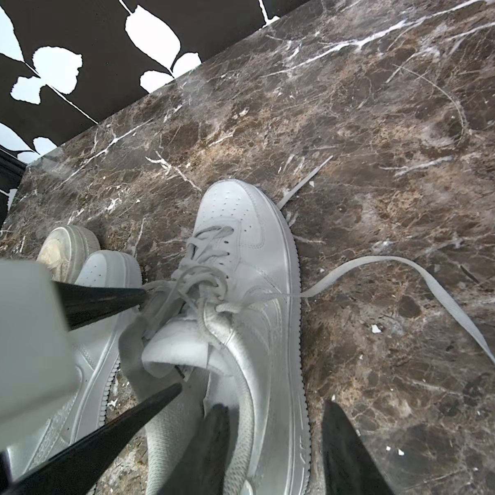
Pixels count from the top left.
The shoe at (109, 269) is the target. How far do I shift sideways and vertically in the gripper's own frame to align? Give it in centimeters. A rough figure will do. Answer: 20 left / 8 down
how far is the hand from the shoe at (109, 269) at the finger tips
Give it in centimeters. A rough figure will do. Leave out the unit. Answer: 31
